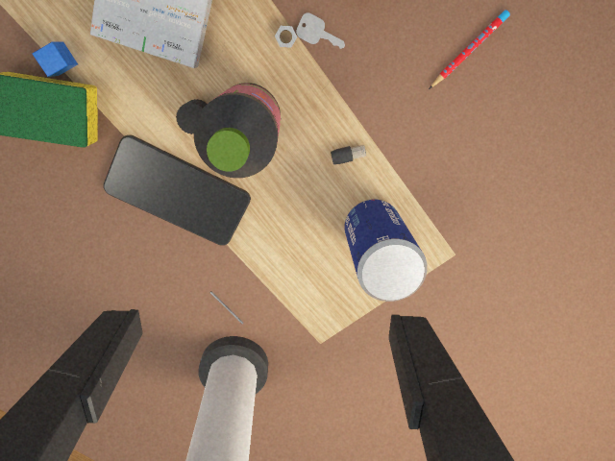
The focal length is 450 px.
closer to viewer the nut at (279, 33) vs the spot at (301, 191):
nut at (279, 33)
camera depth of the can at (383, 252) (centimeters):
41.3
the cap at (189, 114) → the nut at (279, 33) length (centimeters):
11.9
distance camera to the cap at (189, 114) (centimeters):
44.9
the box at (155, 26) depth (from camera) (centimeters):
42.6
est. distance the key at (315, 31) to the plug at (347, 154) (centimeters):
12.7
